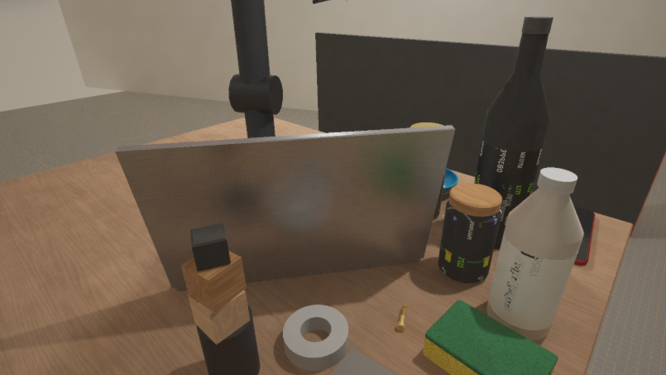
Which is at a greater distance from the camera, the bottle at (536, 257) or the surface at (424, 180)?
surface at (424, 180)
Which of these is closer to the viewer: the surface at (184, 258) or the sponge at (486, 353)?
sponge at (486, 353)
Tell me how far it is between the surface at (259, 265) and the sponge at (486, 353). Report lengths in mm.
265
How much distance separates the camera from the cylinder at (232, 358)? Report lengths in mm.
321
distance from camera to the surface at (553, 307)? Report lengths in mm.
365
does the surface at (548, 278) sit closer to the lens than the surface at (259, 265) does
Yes.
